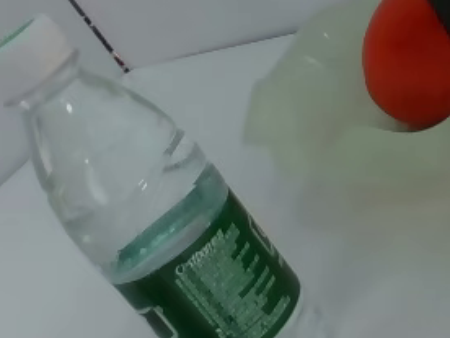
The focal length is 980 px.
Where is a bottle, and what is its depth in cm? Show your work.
Position in the image: (181, 247)
Opposite edges: (91, 262), (210, 162)
Apparent size = √((210 - 91)² + (262 - 162)²) = 155 px
Physical size ≈ 5.8 cm
Depth = focal length × physical size / apparent size = 980 × 5.8 / 155 = 36.7 cm
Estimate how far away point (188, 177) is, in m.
0.370
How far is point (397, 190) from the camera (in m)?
0.489
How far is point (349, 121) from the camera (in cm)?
54.1
